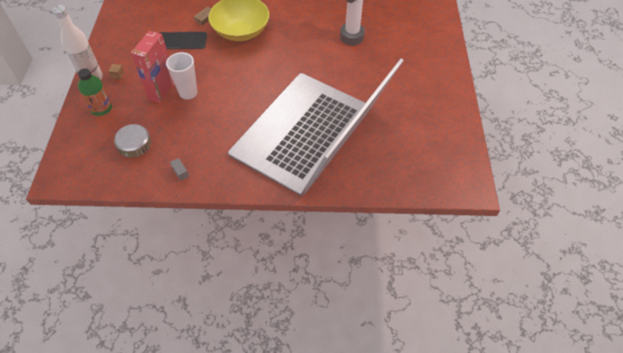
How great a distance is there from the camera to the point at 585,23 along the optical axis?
8.234ft

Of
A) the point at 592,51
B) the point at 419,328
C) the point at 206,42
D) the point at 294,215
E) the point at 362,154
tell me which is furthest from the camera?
the point at 592,51

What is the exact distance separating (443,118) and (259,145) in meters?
0.49

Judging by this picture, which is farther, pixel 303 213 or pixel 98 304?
pixel 303 213

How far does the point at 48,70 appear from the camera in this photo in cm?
231.1

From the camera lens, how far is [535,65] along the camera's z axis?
234.9cm

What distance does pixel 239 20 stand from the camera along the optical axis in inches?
62.33

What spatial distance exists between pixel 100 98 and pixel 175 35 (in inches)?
13.11

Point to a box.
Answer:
(153, 66)

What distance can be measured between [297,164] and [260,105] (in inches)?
8.97

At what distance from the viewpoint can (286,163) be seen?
127.5 cm

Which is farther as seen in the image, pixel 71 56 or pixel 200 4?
pixel 200 4

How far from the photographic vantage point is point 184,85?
135.8 cm

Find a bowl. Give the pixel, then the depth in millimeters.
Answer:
(239, 18), 1587 millimeters

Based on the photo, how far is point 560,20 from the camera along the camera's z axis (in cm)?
252.1

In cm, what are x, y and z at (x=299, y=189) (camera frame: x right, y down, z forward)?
(-2.9, 3.1, 123.3)

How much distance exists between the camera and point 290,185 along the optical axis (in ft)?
4.06

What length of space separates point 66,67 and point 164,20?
0.98m

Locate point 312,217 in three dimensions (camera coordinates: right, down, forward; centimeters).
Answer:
(0.4, 15.0, 189.9)
